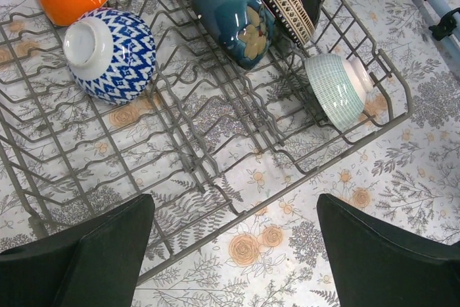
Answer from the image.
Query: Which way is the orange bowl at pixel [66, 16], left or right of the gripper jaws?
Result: left
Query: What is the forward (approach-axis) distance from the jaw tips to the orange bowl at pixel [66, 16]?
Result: 10.9 in
